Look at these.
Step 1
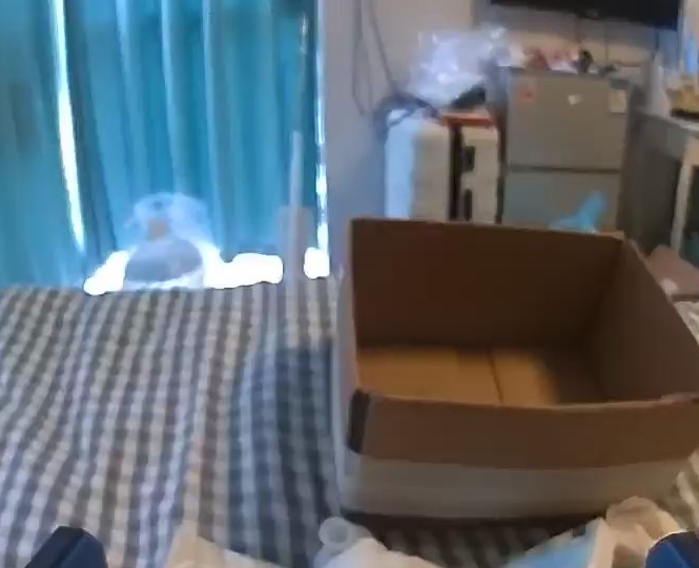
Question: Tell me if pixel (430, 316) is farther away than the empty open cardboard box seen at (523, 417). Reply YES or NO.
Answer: YES.

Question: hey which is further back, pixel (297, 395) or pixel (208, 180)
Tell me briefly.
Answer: That's pixel (208, 180).

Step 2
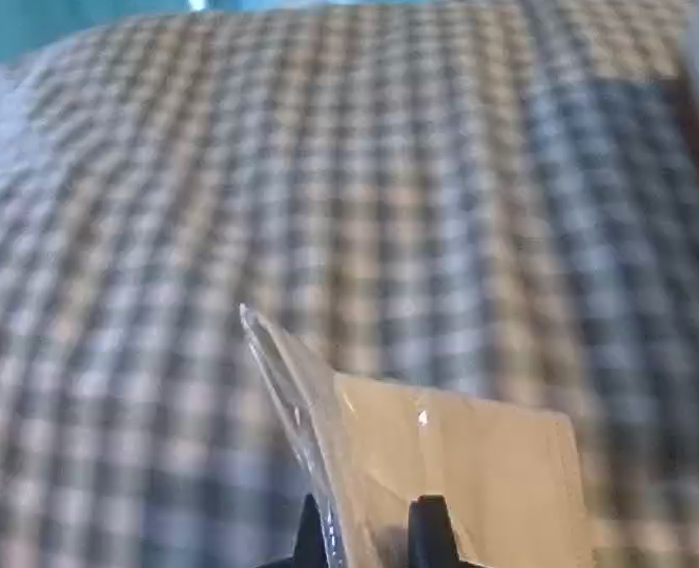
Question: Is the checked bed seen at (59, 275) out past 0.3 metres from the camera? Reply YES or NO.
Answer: NO.

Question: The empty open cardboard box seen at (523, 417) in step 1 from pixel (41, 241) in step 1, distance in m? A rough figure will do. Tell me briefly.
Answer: Around 1.9 metres.

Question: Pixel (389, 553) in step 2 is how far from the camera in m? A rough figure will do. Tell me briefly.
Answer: Looks like 0.1 metres.

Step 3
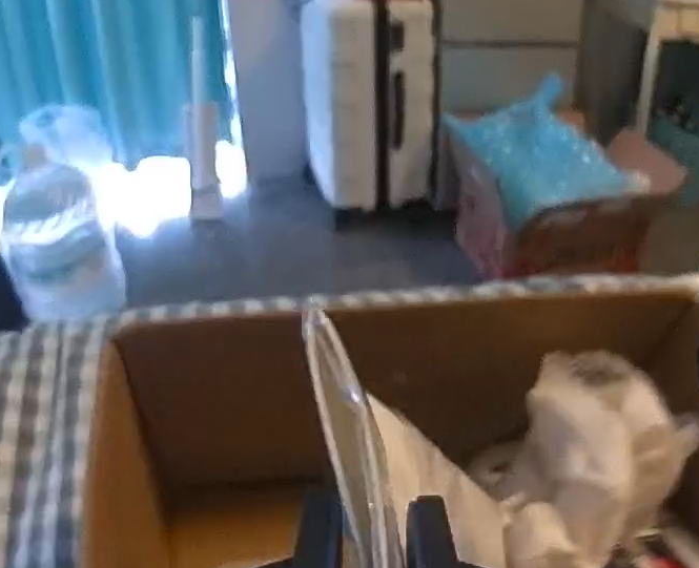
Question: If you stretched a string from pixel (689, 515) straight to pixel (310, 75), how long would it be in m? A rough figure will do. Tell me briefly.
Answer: I'd say 1.7 metres.

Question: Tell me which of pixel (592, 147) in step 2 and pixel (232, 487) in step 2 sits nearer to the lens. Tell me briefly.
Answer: Looks like pixel (232, 487) in step 2.

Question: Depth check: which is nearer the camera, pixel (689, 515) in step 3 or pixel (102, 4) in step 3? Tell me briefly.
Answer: Looks like pixel (689, 515) in step 3.

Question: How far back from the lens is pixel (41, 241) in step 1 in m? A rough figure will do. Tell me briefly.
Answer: It's 1.9 metres away.

